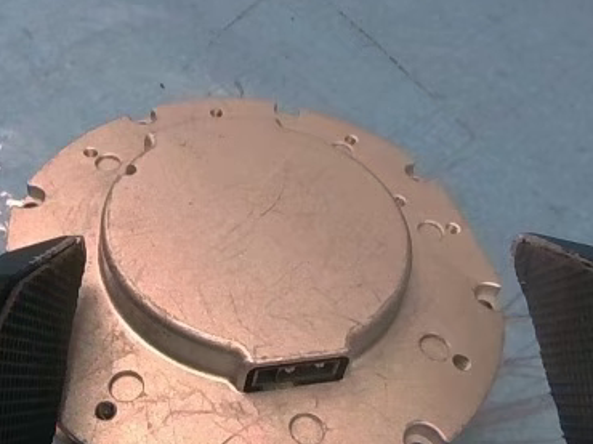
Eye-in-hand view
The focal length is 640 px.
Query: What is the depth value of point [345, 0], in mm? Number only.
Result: 242
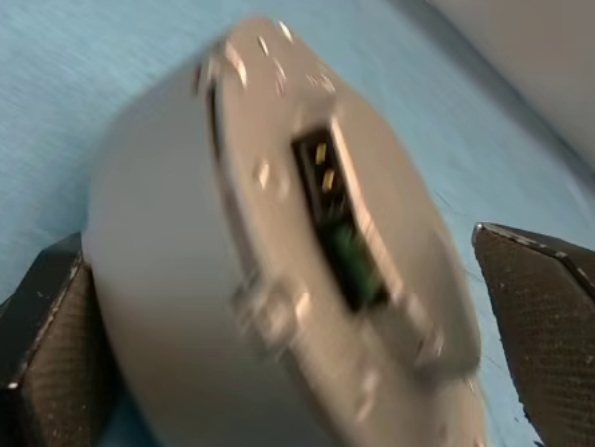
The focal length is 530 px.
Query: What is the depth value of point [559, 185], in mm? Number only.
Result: 392
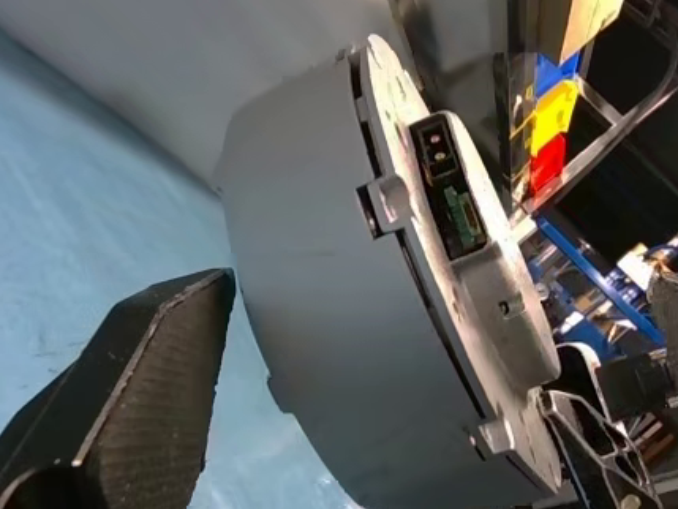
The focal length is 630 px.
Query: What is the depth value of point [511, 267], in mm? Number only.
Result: 101
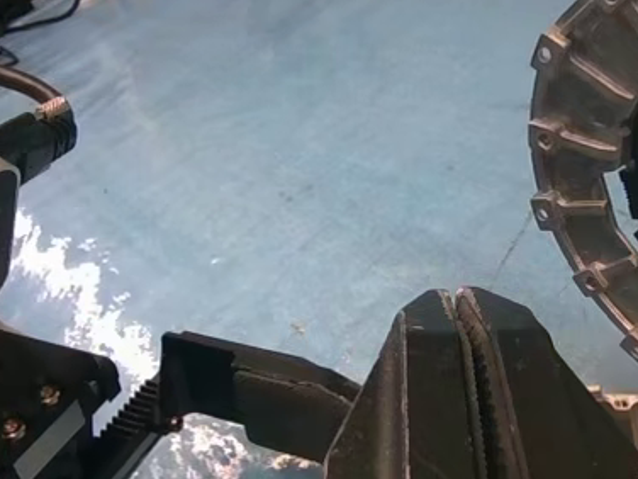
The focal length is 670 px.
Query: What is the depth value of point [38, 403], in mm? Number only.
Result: 153
